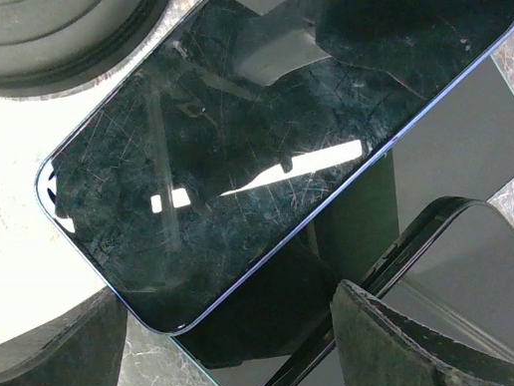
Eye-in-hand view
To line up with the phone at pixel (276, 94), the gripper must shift right.
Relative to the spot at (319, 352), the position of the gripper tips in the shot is higher.
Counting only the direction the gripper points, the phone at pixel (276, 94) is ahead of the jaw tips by 1 inch.
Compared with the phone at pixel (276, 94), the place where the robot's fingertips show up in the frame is lower.
